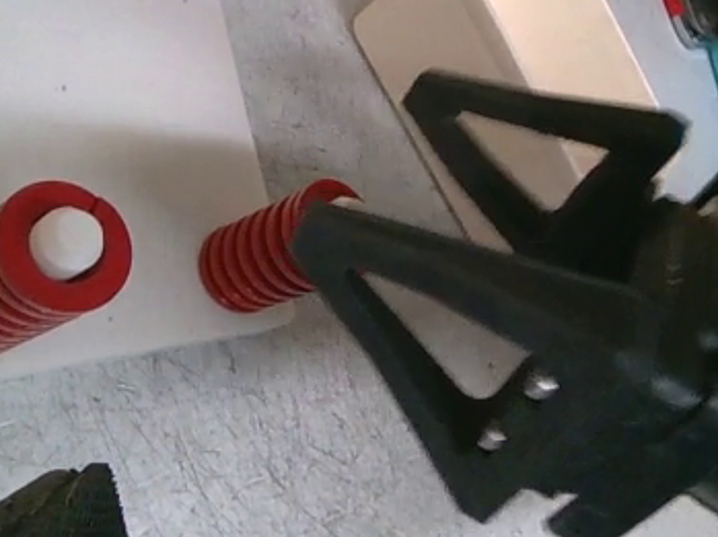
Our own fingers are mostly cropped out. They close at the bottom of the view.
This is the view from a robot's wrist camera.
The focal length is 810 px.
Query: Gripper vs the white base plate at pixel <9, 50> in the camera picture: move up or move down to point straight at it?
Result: That's a move up.
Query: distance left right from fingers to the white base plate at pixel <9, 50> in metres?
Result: Best guess: 0.122 m left.
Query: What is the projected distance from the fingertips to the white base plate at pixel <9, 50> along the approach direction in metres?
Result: Estimated 0.156 m.
